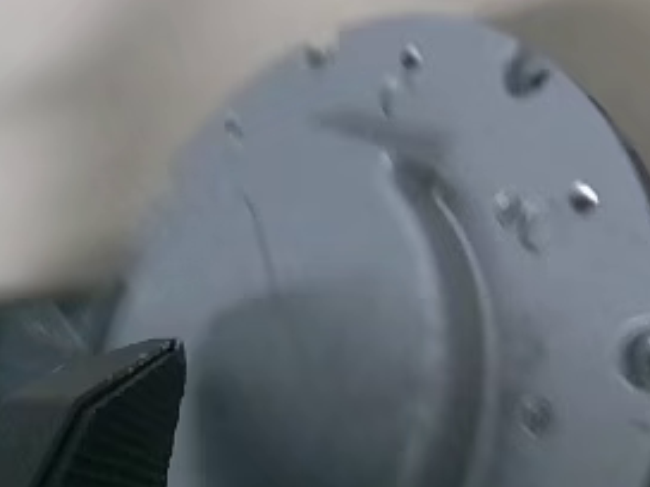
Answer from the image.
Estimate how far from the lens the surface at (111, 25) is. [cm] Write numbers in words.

Twenty-two centimetres.

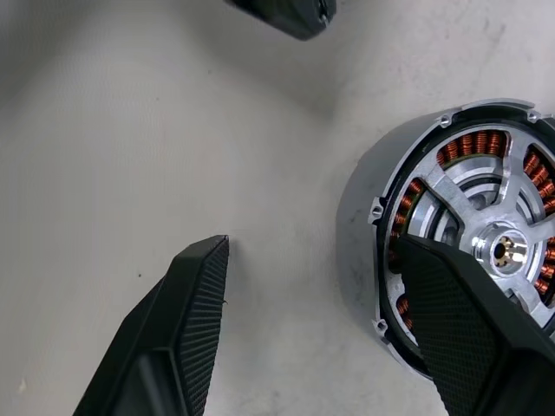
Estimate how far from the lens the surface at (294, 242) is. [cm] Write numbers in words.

Twelve centimetres.

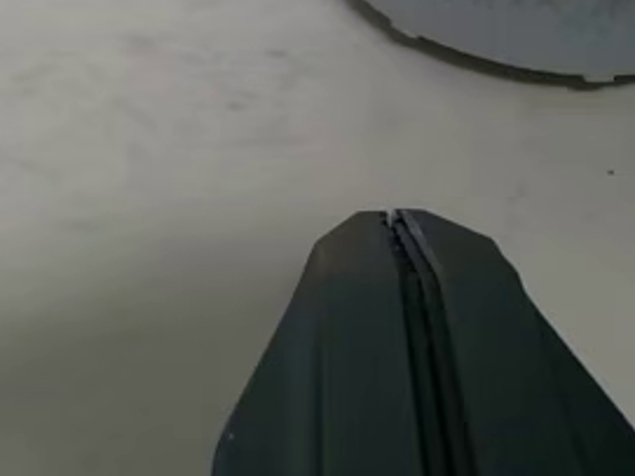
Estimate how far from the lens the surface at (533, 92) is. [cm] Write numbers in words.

Eighteen centimetres.

